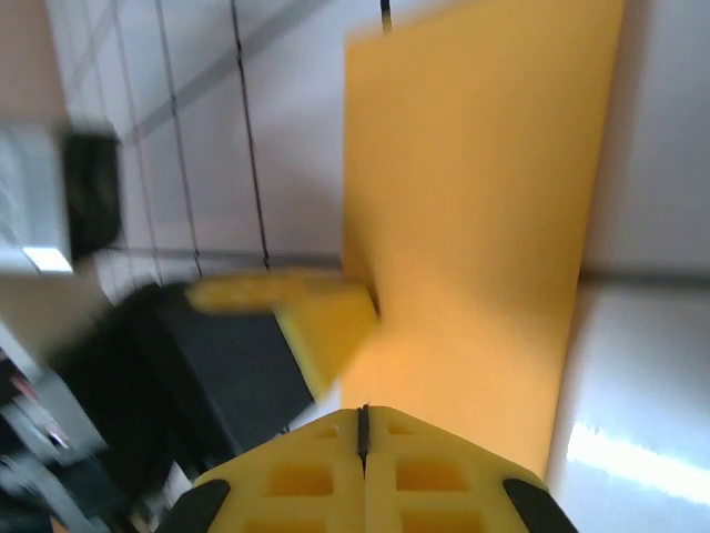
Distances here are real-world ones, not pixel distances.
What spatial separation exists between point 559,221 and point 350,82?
0.09 m

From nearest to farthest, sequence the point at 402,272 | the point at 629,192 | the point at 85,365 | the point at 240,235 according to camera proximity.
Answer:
1. the point at 629,192
2. the point at 85,365
3. the point at 402,272
4. the point at 240,235

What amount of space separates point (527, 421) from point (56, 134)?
0.15 metres

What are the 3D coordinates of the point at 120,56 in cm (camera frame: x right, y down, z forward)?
(-19.3, -17.7, 35.8)

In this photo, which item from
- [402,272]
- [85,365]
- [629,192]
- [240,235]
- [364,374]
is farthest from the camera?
[240,235]

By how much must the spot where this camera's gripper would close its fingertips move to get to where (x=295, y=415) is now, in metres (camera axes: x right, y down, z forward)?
(-0.021, 0.013, 0.050)

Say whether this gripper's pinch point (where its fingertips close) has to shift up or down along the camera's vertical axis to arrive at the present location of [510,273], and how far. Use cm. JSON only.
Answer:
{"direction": "up", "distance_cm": 3.4}

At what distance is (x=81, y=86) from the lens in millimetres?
492

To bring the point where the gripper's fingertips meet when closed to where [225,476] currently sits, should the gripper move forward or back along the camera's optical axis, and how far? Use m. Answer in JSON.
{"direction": "back", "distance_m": 0.028}

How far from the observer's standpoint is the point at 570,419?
4.44 inches

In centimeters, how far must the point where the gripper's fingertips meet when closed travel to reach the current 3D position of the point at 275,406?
5.6

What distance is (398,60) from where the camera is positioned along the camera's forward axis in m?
0.14

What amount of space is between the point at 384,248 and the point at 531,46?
0.249 feet

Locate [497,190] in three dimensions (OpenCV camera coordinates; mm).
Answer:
(38, -22, 118)

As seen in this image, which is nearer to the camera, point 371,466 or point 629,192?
point 371,466

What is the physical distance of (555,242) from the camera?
10.8 centimetres

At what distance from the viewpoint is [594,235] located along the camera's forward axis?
0.10 m

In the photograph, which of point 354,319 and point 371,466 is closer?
point 371,466

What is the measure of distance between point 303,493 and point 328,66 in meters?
0.14

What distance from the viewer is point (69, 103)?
570 mm

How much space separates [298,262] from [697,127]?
0.494 feet

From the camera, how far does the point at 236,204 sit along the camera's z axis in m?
0.24

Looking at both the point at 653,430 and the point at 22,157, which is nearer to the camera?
the point at 653,430

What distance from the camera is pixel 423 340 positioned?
149 millimetres

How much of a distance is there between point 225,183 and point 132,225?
226 millimetres

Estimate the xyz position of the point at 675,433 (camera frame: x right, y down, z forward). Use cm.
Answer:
(7.0, 3.6, 9.5)

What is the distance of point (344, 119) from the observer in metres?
0.16
